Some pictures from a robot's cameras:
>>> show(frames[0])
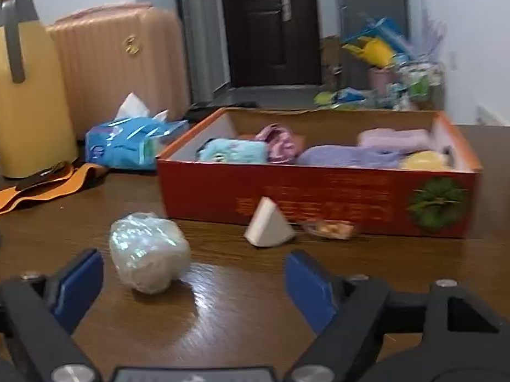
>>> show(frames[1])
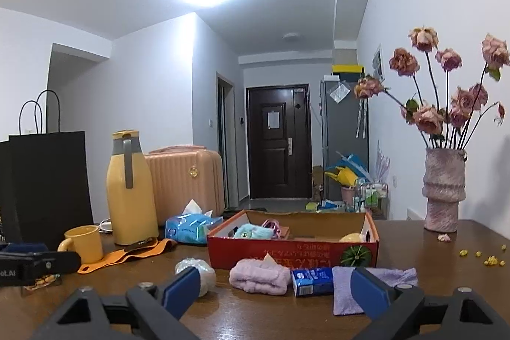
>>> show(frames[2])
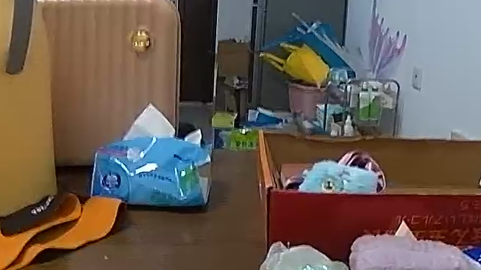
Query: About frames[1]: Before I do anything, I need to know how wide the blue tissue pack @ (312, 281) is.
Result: 6.5 cm.
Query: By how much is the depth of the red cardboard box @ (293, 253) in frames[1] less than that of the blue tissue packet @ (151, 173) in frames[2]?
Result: 8.7 cm.
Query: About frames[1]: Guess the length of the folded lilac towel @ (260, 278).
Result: 10.5 cm.
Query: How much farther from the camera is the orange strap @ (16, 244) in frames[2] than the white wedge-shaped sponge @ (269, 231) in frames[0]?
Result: 7.9 cm.
